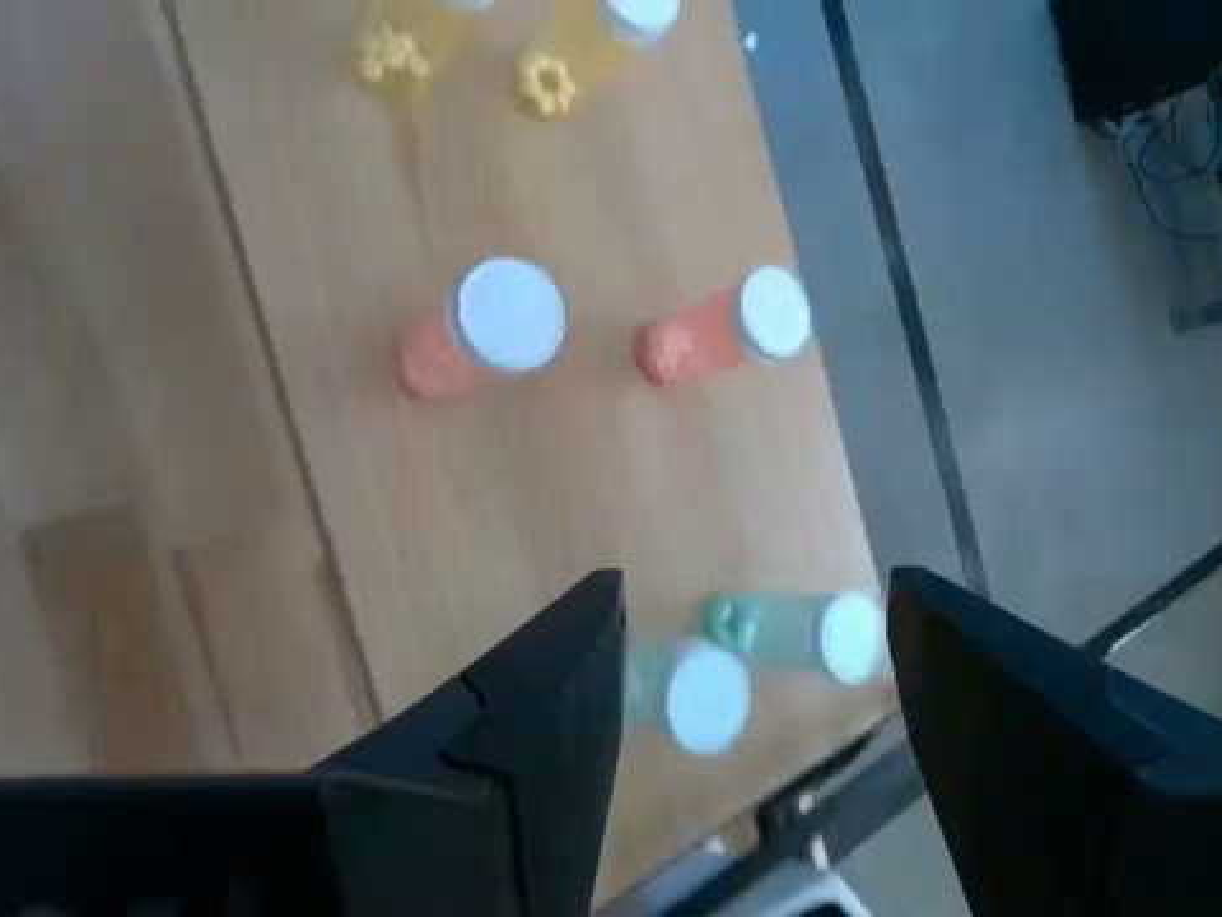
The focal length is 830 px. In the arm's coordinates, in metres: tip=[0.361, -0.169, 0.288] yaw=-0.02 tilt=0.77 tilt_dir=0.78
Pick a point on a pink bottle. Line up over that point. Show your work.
Pink bottle: pixel (747, 322)
Spot straight below the gripper: (430, 596)
Gap right in the image ≈ 0.066 m
Gap up in the image ≈ 0.077 m
Image right, in the arm's axes = (cos(yaw), sin(yaw)) = (cos(-0.02), sin(-0.02)) = (1.000, -0.020)
Image up, in the arm's axes = (-sin(yaw), cos(yaw)) = (0.020, 1.000)
Move = gap right × image right + gap up × image up = 0.066 × (1.000, -0.020) + 0.077 × (0.020, 1.000) = (0.068, 0.076) m
Goal = tip + move = (0.361, -0.169) + (0.068, 0.076) = (0.429, -0.093) m
Distance to move = √(0.068² + 0.076²) = 0.102 m
Lined up already (within 0.02 m)? 0.102 ≥ 0.02, so no
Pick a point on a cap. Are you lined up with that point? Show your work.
Cap: pixel (510, 304)
Spot straight below the gripper: (430, 596)
Gap right in the image ≈ -0.004 m
Gap up in the image ≈ 0.067 m
Image right, in the arm's axes = (cos(yaw), sin(yaw)) = (cos(-0.02), sin(-0.02)) = (1.000, -0.020)
Image up, in the arm's axes = (-sin(yaw), cos(yaw)) = (0.020, 1.000)
Move = gap right × image right + gap up × image up = -0.004 × (1.000, -0.020) + 0.067 × (0.020, 1.000) = (-0.003, 0.067) m
Goal = tip + move = (0.361, -0.169) + (-0.003, 0.067) = (0.358, -0.102) m
Distance to move = √((-0.003)² + 0.067²) = 0.067 m
Lined up (within 0.02 m)? 0.067 ≥ 0.02, so no
